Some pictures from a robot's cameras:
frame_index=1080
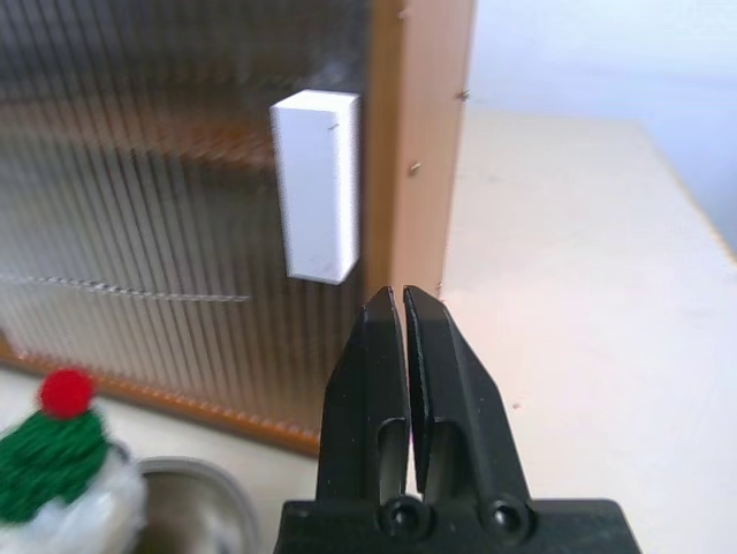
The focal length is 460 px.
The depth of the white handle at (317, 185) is 0.138 m.
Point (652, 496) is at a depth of 0.227 m.
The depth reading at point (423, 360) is 0.078 m.
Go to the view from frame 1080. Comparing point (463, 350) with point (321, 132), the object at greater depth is point (321, 132).
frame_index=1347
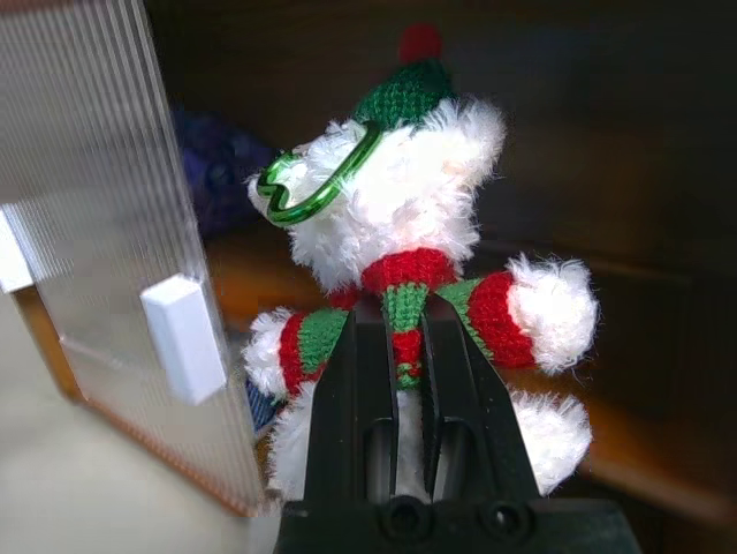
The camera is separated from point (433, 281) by 0.111 m.
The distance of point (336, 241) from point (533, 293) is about 0.049 m.
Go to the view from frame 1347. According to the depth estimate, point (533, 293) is 0.101 m from the camera.
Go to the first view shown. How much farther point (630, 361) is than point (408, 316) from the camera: 0.211 m.
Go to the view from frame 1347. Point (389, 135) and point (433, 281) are 0.039 m apart.
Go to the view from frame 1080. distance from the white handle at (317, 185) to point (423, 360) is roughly 0.077 m
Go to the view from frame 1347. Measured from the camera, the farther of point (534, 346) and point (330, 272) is point (330, 272).
